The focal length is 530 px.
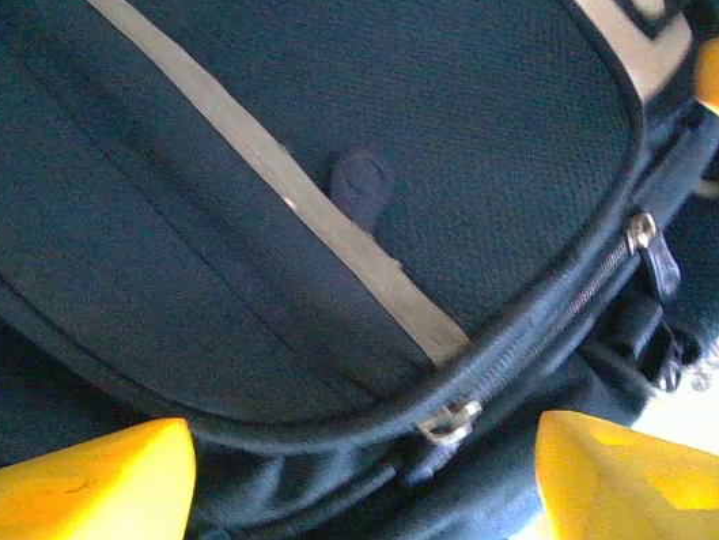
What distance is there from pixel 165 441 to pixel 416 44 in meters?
0.115

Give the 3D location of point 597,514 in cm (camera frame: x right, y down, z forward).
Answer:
(3.0, 3.1, 6.8)

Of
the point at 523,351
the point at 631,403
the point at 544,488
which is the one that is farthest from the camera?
the point at 631,403

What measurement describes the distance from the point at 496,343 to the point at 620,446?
50 mm

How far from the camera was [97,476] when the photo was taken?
0.072 meters

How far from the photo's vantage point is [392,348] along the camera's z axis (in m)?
0.123

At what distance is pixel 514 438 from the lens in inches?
6.15

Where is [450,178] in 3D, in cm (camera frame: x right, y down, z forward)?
(2.3, -2.3, 13.5)

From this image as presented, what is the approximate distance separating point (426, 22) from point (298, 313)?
0.285ft

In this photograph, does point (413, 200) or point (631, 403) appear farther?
point (631, 403)

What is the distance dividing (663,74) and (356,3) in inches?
4.18

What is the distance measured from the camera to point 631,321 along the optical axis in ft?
0.590

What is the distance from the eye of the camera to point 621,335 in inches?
7.00

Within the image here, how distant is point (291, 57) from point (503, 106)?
0.059 m

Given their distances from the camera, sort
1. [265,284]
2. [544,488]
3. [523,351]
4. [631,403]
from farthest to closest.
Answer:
[631,403], [523,351], [265,284], [544,488]

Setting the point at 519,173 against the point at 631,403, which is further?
the point at 631,403

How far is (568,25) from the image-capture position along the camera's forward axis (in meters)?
0.154

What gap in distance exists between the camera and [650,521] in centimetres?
6.0

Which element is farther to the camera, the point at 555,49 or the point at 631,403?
the point at 631,403

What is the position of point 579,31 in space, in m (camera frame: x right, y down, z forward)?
(0.066, -0.071, 0.155)

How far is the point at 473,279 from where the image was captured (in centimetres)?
12.9

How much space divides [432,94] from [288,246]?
5.8 cm

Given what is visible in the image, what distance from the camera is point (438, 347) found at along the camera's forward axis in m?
0.124
